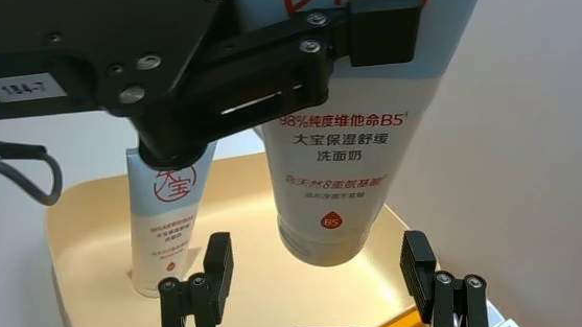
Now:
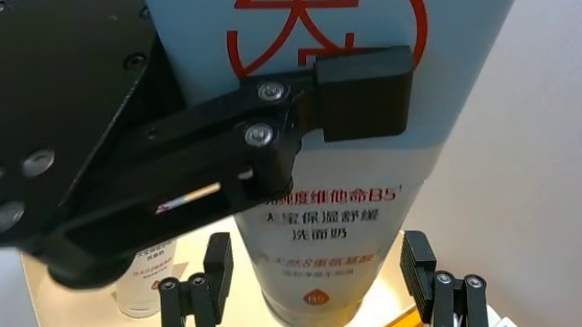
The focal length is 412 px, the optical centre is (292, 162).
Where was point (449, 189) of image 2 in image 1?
[461, 191]
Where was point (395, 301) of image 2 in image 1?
[396, 297]
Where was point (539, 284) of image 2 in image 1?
[545, 288]
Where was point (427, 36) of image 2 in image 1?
moved
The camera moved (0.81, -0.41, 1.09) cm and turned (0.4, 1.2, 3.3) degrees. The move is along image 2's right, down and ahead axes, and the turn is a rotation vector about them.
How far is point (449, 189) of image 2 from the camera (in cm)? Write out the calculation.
In image 1: (461, 191)
Lens distortion: small
Without the rotation = (461, 191) rotated by (-0.4, -1.2, -3.3) degrees = (453, 184)
Parallax in y = 184 - 189 = -5 px, too small to triangulate
Estimated depth ≈ 40.1 cm
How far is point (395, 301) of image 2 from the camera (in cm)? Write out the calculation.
In image 1: (396, 297)
Lens distortion: small
Without the rotation = (396, 297) rotated by (-0.4, -1.2, -3.3) degrees = (395, 294)
Parallax in y = 294 - 301 = -7 px, too small to triangulate
Estimated depth ≈ 46.1 cm
